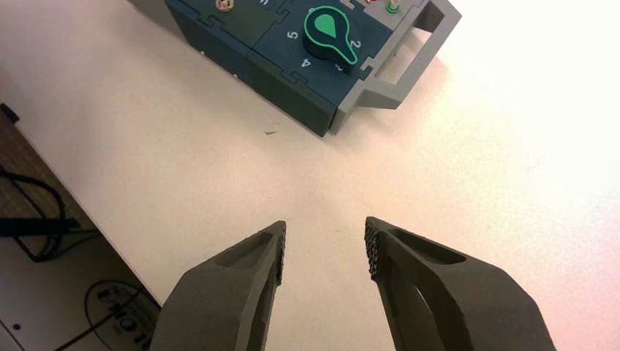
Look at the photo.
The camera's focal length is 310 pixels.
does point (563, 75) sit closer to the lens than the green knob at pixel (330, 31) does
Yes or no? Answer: No
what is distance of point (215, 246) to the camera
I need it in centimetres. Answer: 35.0cm
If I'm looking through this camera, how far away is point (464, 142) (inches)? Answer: 14.9in
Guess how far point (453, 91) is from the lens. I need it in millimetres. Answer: 388mm
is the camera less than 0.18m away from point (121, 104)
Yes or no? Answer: No
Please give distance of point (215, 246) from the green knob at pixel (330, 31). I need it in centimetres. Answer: 25.3cm
